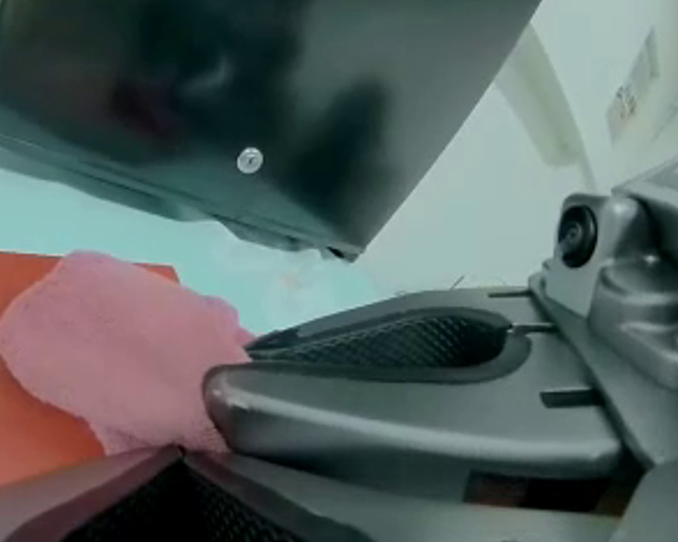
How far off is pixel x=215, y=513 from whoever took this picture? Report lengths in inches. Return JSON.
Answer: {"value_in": 3.1}
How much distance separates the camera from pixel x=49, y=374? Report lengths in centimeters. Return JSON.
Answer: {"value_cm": 8.2}
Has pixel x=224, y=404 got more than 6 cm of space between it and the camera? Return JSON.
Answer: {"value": true}
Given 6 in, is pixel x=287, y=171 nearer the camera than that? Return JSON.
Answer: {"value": false}
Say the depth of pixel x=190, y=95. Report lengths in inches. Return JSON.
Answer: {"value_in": 8.2}
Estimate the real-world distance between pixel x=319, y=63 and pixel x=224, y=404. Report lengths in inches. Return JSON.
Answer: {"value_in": 9.5}
